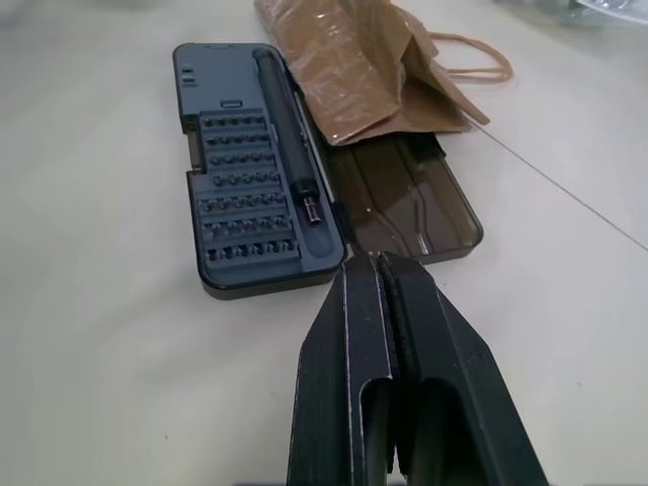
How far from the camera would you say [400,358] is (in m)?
0.06

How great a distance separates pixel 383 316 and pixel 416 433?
0.062 feet

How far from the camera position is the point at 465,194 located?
0.932 feet

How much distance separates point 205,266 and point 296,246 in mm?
48

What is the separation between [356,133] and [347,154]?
1.7 centimetres

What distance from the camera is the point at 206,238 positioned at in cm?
20.9

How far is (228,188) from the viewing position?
229 millimetres

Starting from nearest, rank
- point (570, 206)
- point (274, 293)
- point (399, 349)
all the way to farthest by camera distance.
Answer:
point (399, 349) → point (274, 293) → point (570, 206)

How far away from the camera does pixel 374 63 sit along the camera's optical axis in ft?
0.85

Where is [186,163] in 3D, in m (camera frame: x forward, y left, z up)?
(0.254, 0.087, 0.051)

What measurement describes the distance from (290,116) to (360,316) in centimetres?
22.5

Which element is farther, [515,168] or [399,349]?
[515,168]

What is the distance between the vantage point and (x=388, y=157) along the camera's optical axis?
0.27 m

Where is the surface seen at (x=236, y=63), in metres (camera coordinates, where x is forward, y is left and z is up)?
(0.294, 0.065, 0.133)

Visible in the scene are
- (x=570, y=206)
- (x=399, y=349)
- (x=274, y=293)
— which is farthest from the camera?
(x=570, y=206)

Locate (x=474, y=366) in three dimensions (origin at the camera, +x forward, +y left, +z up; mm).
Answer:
(61, -23, -19)

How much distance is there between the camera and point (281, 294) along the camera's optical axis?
0.711 feet

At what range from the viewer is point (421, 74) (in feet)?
0.88

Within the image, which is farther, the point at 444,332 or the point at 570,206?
the point at 570,206

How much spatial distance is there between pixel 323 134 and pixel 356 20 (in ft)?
0.27

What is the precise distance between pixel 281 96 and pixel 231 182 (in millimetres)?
86

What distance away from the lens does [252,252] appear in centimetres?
21.0

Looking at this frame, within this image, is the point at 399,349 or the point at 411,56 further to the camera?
the point at 411,56
